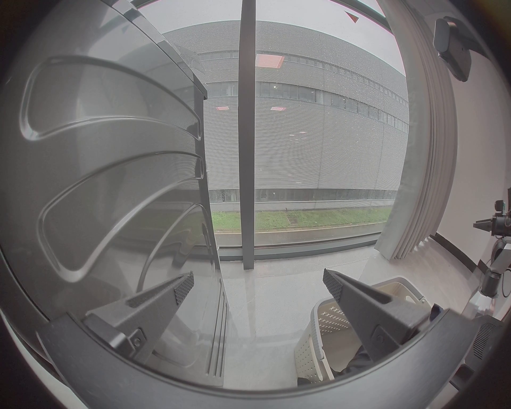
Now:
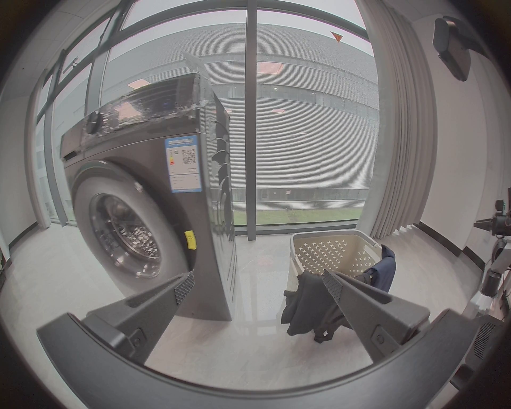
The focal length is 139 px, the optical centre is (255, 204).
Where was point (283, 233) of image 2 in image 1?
[289, 257]
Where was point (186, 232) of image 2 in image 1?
out of view
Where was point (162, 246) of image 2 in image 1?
out of view
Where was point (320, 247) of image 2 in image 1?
hidden
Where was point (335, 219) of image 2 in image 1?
[351, 235]
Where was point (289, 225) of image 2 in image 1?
[295, 246]
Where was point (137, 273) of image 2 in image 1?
out of view
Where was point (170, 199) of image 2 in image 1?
out of view
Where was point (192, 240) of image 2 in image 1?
out of view
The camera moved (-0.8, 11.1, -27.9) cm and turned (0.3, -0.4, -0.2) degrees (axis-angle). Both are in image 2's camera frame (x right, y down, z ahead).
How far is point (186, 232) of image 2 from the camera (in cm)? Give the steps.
Match in image 1: out of view, so can't triangulate
Estimated depth: about 29.7 cm
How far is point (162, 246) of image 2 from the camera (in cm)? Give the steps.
Match in image 1: out of view, so can't triangulate
Estimated depth: about 27.9 cm
